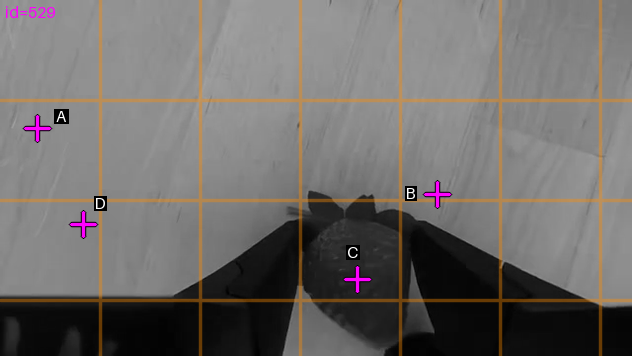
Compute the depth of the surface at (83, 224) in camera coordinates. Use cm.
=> 10 centimetres
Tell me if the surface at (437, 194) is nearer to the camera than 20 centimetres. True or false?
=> True
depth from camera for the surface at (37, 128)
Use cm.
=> 11 centimetres
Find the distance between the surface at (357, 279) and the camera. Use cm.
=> 9 centimetres
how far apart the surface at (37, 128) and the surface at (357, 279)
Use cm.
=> 11 centimetres
